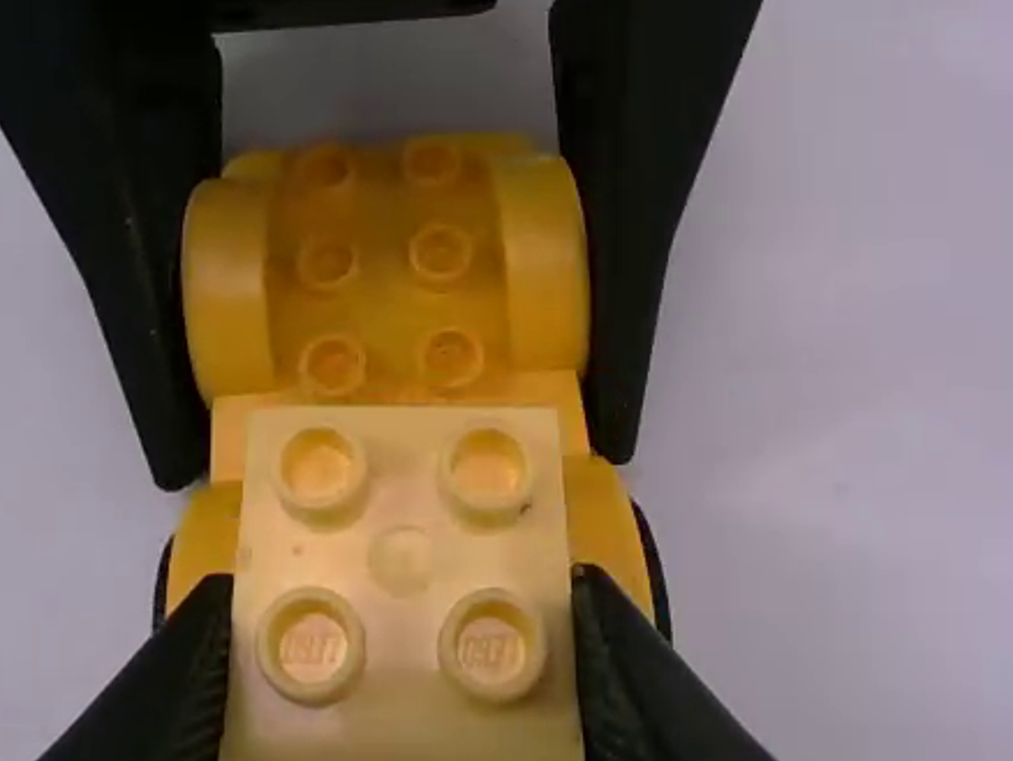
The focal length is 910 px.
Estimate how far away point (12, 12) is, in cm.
10.0
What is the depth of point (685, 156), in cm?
10.8
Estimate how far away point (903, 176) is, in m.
0.161
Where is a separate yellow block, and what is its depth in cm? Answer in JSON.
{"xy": [403, 667], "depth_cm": 8.1}
